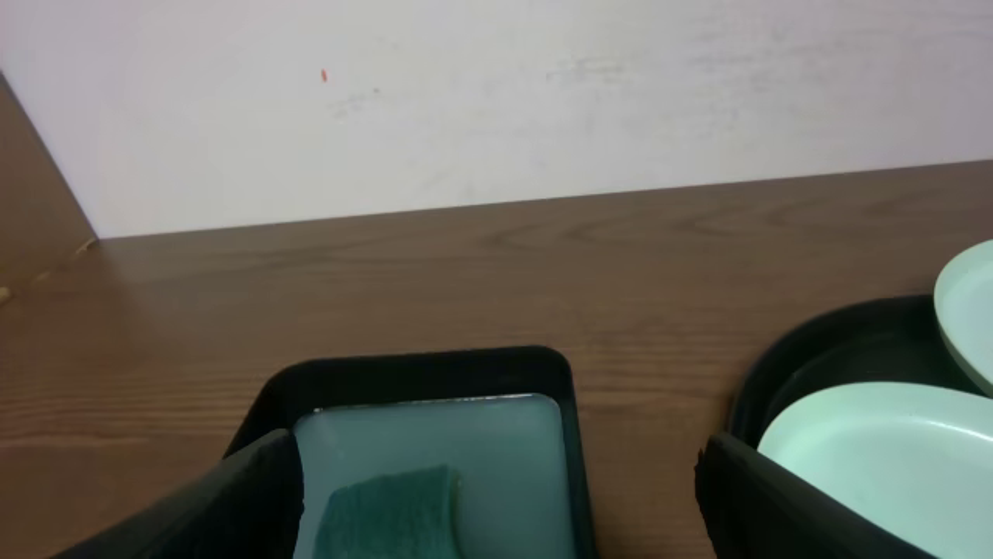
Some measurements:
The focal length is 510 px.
How far are you from the sponge? Measure from the fingertips. No need to be exact.
about 177 millimetres
